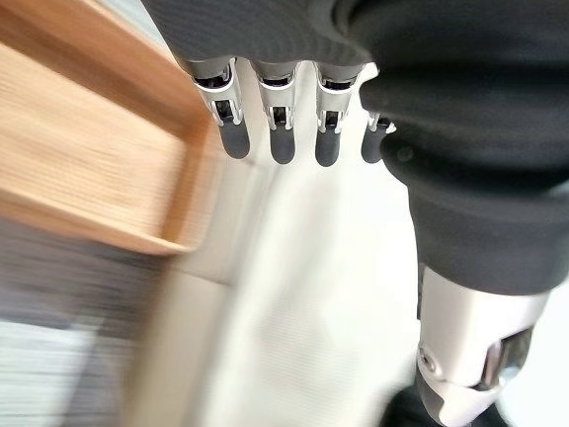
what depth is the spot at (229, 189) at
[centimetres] That's 48 cm.
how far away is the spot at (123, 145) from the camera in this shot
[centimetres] 51 cm.
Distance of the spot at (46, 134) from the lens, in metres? Around 0.46 m.
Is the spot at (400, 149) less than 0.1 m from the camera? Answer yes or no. Yes
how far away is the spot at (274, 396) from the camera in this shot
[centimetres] Approximately 35 cm.
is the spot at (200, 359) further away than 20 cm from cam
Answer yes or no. Yes
